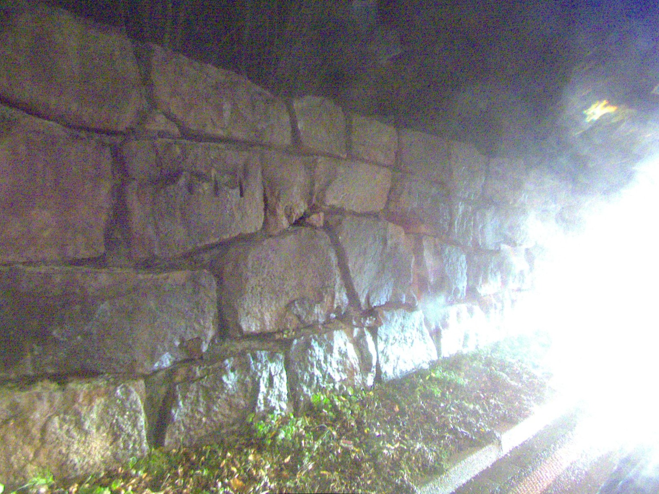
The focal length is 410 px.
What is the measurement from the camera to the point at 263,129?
294cm

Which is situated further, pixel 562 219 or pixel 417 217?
pixel 562 219

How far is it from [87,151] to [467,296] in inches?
161

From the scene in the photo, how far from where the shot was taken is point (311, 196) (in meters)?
3.31

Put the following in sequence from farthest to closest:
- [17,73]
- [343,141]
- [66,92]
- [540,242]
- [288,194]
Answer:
[540,242], [343,141], [288,194], [66,92], [17,73]

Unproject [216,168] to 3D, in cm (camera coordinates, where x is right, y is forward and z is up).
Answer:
(-74, 264, 49)

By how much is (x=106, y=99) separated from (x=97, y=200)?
1.81 ft

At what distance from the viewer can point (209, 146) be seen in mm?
2605

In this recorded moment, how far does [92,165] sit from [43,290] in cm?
67

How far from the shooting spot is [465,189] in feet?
16.1

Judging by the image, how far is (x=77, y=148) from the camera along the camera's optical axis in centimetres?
213

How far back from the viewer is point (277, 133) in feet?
9.97

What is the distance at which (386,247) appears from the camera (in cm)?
383

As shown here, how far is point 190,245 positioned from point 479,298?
379cm

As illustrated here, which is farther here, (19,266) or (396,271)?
(396,271)

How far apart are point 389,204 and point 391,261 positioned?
54 centimetres

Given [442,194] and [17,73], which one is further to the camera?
[442,194]

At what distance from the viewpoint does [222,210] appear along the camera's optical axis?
269 cm

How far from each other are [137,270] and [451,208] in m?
3.44

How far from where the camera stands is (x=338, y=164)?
11.3 feet

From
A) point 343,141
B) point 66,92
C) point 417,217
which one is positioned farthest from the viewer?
point 417,217

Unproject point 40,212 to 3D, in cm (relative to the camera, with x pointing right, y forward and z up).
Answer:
(-147, 204, 17)

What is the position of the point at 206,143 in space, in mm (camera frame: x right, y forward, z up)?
(-809, 2662, 655)
